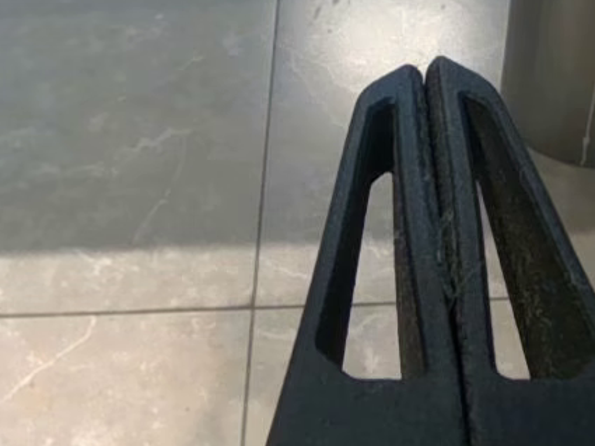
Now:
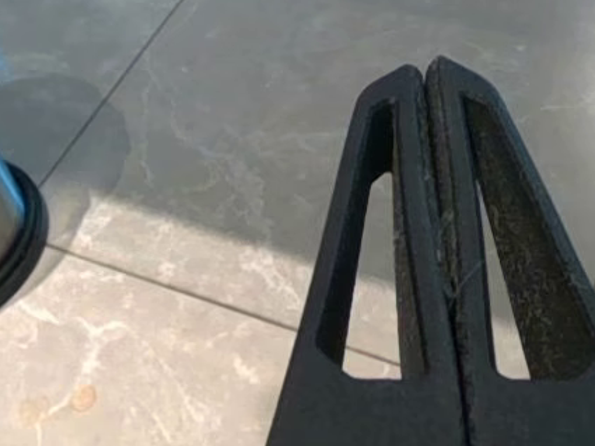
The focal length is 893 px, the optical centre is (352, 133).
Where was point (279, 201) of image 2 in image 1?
out of view
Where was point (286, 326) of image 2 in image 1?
out of view
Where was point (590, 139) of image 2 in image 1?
[235, 75]
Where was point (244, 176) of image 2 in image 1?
out of view
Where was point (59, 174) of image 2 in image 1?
out of view
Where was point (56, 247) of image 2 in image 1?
out of view
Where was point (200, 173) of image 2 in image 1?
out of view
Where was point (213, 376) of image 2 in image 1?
out of view
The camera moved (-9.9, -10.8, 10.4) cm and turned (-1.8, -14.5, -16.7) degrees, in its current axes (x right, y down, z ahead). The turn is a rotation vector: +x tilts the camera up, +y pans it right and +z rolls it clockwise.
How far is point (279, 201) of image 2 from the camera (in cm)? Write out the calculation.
Same point in image 1: out of view, so can't triangulate
Depth by eye ~ 93.8 cm
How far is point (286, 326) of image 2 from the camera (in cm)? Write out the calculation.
Same point in image 1: out of view, so can't triangulate
Depth by eye ~ 84.8 cm
